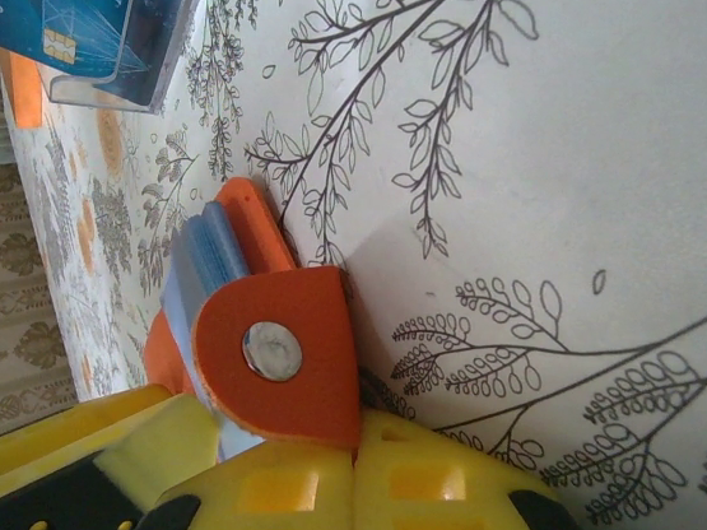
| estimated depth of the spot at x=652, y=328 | 5 cm |
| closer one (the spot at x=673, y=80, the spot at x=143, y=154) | the spot at x=673, y=80 |
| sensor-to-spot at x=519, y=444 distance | 7 cm |
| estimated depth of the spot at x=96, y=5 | 13 cm |
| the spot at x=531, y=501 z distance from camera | 6 cm |
